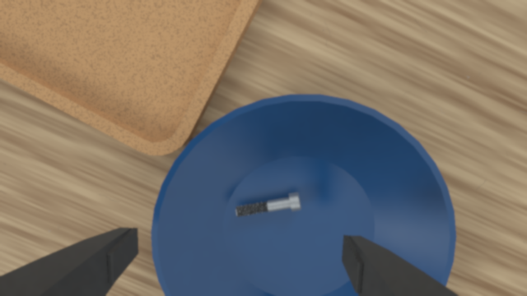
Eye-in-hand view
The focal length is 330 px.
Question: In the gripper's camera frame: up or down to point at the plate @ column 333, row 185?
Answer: Up.

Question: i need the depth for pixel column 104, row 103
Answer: 0.166 m.

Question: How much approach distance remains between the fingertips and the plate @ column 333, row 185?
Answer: 0.034 m.

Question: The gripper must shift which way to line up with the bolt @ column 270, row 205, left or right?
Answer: Right.

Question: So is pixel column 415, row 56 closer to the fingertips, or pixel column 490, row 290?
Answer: Pixel column 415, row 56.

